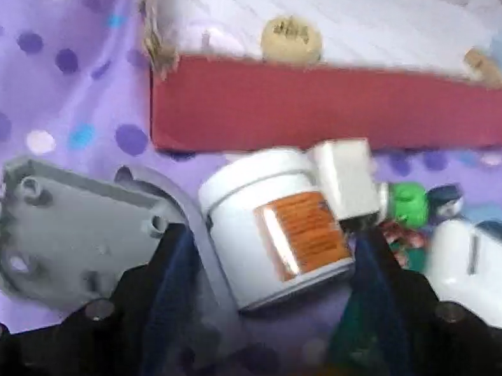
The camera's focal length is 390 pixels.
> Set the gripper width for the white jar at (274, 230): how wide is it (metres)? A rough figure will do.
0.04
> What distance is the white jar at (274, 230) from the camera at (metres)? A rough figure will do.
0.10
